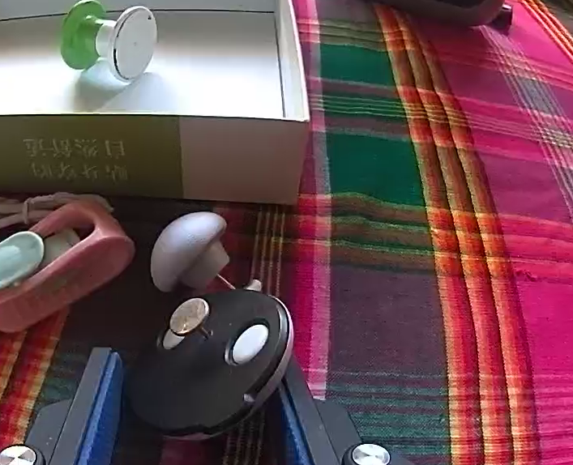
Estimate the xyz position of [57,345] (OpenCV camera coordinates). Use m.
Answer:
(-0.063, 0.032, 0.126)

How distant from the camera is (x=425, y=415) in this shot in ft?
0.416

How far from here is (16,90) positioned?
0.195 meters

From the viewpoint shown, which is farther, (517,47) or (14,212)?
(517,47)

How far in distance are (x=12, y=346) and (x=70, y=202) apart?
0.048 meters

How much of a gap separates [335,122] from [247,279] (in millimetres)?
84

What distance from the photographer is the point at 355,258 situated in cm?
15.8

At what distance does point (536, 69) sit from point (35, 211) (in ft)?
0.910

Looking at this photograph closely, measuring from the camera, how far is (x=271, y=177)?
15.4cm

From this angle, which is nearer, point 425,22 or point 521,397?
point 521,397

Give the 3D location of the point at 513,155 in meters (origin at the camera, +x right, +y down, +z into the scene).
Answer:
(0.101, -0.033, 0.203)

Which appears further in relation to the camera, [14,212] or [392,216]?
[392,216]

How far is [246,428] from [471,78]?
0.208 meters

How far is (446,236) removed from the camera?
168 mm

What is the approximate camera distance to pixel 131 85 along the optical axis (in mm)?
202

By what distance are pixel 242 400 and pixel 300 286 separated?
0.195ft

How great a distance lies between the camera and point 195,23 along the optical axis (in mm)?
239

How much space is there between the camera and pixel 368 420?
0.124 meters

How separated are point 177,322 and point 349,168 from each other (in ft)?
0.320

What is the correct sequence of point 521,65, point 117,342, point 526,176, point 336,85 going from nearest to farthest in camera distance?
point 117,342, point 526,176, point 336,85, point 521,65

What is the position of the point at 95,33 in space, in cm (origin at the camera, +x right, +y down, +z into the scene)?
(-7.9, -8.6, 19.1)

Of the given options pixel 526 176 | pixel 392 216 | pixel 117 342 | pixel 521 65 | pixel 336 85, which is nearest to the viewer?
pixel 117 342

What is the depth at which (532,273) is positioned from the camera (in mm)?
163
